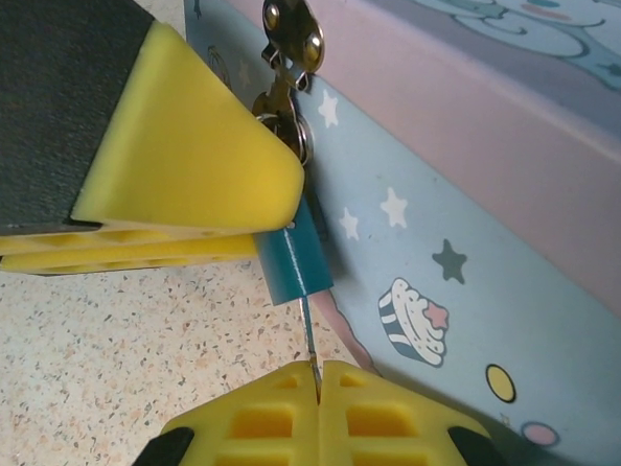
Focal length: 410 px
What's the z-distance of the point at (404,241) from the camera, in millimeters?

I'd say 73 mm.

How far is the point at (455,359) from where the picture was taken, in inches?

About 2.9 in.

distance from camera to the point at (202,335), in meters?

It's about 0.186 m away.

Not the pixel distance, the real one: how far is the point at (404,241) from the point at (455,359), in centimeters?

Best guess: 2.3 cm.

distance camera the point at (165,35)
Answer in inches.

The point at (165,35) sits about 2.5 in away.

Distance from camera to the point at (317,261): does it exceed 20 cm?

No

